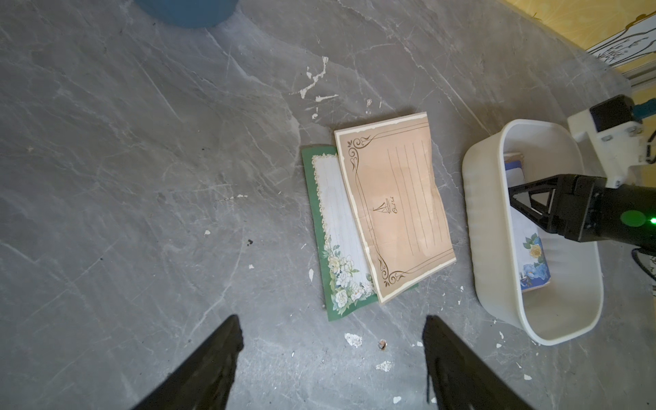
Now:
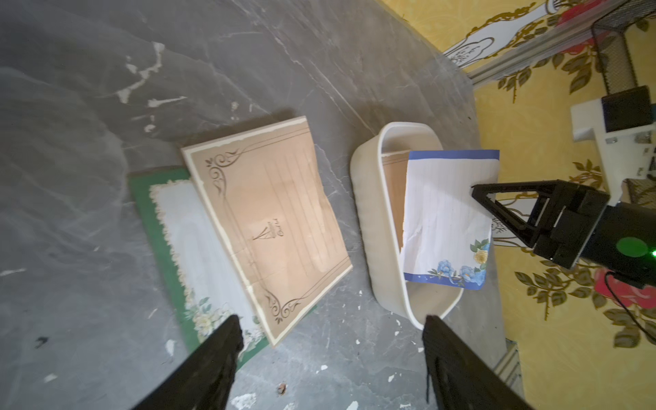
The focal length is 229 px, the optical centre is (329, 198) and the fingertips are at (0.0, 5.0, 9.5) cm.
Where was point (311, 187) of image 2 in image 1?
[425, 175]
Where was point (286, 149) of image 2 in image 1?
[406, 140]
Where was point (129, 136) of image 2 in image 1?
[303, 121]
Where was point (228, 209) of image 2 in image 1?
[358, 182]
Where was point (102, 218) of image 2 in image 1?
[284, 173]
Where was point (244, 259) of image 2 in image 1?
[365, 224]
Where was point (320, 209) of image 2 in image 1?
[430, 197]
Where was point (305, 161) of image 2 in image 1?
[422, 152]
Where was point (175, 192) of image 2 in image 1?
[326, 162]
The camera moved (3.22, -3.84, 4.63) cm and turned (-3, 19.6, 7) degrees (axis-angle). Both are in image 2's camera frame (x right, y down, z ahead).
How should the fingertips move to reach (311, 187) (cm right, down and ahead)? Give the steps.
Same point in image 1: (425, 175)
Lens distortion: small
Corrected for the turn = (425, 175) rotated by (3, -19.6, -7) degrees = (338, 159)
Disparity in y = 159 - 187 = -28 px
Pixels from centre = 159 - 198 = -39 px
Depth = (focal length × move down - pixels from centre × move ahead) / disparity = (229 × (-3.84) - (-39) × 4.63) / (-28) = (-879.36 - (-180.57)) / (-28) = -698.79 / (-28) = 25.0 cm
Right of the camera = (x - centre x) × depth / focal length = (311 - 329) × 25.0 / 229 = -2.0 cm
Down from the camera = (y - centre y) × depth / focal length = (187 - 198) × 25.0 / 229 = -1.2 cm
Offset = (right, down, depth) - fingertips = (-2.0, -1.2, 25.0) - (0.0, 5.0, 9.5) = (-2.0, -6.2, 15.5) cm
Would closing now pinch that exact spot? no
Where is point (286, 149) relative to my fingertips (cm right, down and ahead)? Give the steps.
Same point in image 1: (406, 140)
Lens distortion: small
Corrected for the turn = (406, 140) rotated by (3, -19.6, -7) degrees = (318, 126)
Disparity in x = 318 - 286 = 32 px
Pixels from centre = 318 - 329 = -11 px
Depth = (focal length × move right - pixels from centre × move ahead) / disparity = (229 × 3.22 - (-11) × 4.63) / 32 = (737.38 - (-50.93)) / 32 = 788.31 / 32 = 24.6 cm
Right of the camera ≈ -4.6 cm
Down from the camera ≈ -4.9 cm
Offset = (right, down, depth) - fingertips = (-4.6, -4.9, 24.6) - (0.0, 5.0, 9.5) = (-4.6, -9.9, 15.1) cm
Would closing now pinch that exact spot? no
